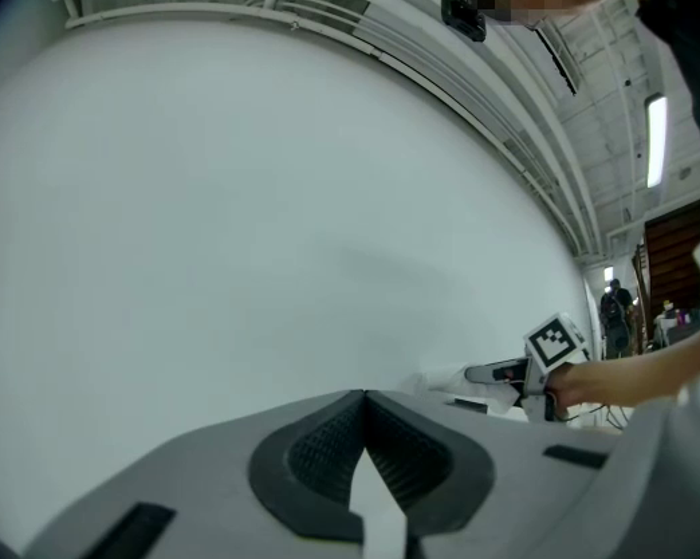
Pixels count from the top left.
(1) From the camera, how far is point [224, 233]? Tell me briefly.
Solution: Roughly 11.6 in.
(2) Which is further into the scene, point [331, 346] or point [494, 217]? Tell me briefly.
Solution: I'd go with point [494, 217].
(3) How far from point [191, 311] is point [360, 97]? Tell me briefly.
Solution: Around 33.0 in, point to point.
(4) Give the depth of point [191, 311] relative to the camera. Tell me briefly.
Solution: About 9.7 in.
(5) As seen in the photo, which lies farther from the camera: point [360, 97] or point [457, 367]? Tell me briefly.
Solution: I'd go with point [360, 97].
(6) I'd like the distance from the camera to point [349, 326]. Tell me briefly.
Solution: Close to 13.4 in.
